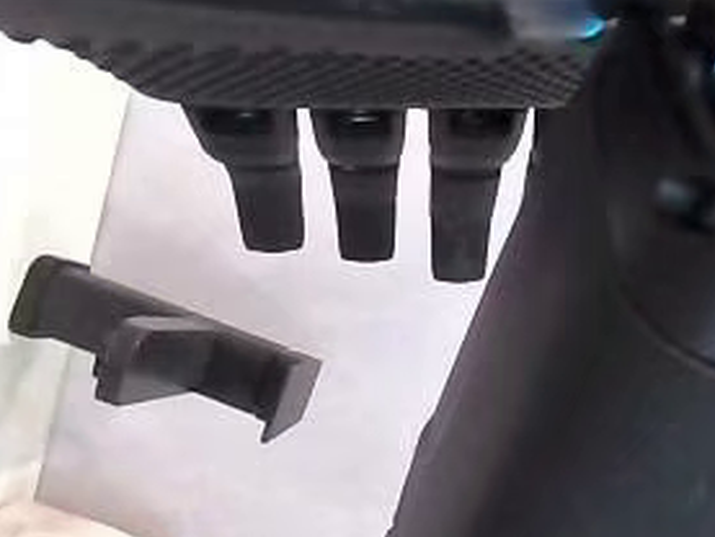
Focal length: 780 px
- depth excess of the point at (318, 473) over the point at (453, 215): 42 centimetres
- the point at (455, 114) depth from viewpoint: 13 centimetres
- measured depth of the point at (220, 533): 59 centimetres
